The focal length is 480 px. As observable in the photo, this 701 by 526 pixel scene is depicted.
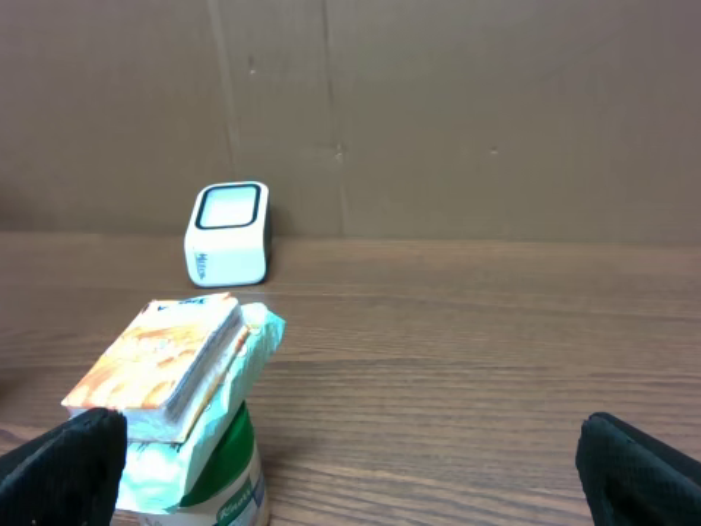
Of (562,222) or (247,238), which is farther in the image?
(562,222)

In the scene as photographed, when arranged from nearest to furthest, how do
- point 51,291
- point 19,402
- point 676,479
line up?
point 676,479 < point 19,402 < point 51,291

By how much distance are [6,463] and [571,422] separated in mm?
336

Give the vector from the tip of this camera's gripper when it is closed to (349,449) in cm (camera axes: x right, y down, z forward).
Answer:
(-0.1, 9.1, 22.4)

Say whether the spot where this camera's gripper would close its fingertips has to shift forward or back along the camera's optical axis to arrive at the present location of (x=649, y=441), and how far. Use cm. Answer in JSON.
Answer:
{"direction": "back", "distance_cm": 1.8}

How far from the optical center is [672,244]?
553mm

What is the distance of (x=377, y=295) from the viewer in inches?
19.68

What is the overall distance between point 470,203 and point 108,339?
0.434m

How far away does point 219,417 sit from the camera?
212 mm

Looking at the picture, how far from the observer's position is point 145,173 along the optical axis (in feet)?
2.252

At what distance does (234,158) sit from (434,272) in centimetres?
31.2

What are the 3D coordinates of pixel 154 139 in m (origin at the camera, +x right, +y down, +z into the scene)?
(-0.273, -0.172, 0.658)

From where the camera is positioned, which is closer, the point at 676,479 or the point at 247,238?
the point at 676,479

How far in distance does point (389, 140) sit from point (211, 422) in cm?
44.6

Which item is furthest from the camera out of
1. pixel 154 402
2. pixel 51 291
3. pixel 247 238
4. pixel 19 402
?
pixel 51 291

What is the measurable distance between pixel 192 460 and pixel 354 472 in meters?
0.137

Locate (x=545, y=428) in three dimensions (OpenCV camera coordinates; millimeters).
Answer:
(133, 113, 321)

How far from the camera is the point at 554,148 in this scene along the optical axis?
53.8 centimetres

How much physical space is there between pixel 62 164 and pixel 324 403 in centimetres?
60.7

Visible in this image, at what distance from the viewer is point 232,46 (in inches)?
22.49

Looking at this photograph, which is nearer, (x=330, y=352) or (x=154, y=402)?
(x=154, y=402)

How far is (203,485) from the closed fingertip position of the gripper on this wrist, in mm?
155

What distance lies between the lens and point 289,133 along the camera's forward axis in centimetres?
60.5

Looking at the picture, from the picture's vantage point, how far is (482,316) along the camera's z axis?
45.0 cm

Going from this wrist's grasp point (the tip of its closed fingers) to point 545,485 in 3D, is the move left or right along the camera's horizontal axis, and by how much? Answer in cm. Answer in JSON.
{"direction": "right", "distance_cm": 11.7}

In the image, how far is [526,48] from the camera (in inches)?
19.66

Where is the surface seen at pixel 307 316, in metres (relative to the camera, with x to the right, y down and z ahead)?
(-0.043, 0.053, 0.474)
